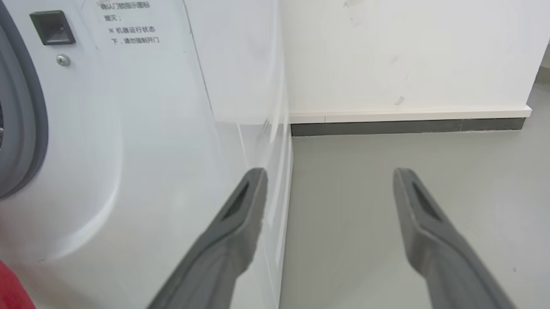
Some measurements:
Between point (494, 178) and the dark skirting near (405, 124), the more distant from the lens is the dark skirting near (405, 124).
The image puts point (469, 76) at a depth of 31 inches.
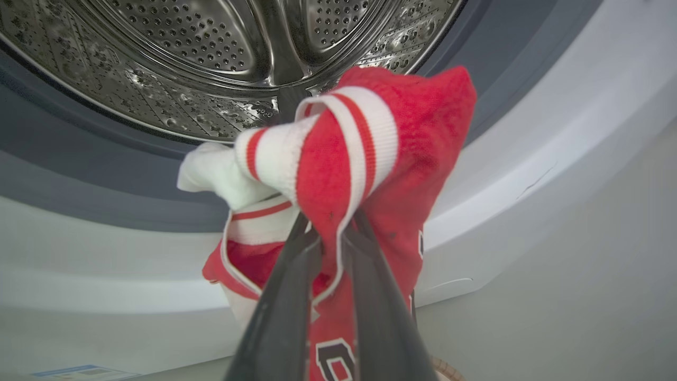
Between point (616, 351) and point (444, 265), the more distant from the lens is point (616, 351).
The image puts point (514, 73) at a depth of 6 inches.
